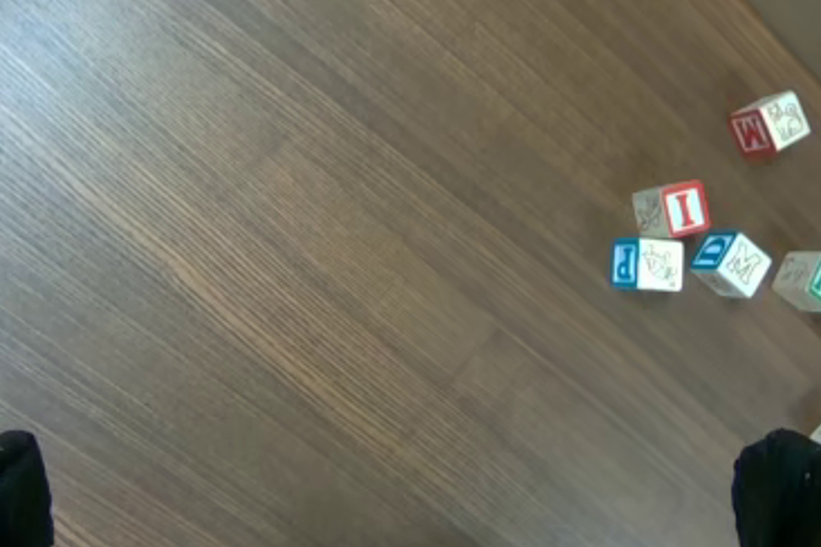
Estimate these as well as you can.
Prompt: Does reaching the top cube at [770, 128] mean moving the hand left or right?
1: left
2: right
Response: 2

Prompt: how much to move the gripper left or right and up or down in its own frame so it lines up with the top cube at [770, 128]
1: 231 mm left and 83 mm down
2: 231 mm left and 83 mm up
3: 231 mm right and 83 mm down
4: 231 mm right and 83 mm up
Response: 3

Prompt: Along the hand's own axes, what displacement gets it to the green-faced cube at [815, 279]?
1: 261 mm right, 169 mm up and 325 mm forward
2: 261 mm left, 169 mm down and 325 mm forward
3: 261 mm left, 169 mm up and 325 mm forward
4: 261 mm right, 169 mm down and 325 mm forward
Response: 4

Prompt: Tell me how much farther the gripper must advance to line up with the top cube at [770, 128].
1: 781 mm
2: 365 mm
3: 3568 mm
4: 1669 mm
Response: 2

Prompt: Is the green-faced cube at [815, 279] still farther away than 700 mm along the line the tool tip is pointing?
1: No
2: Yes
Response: 1

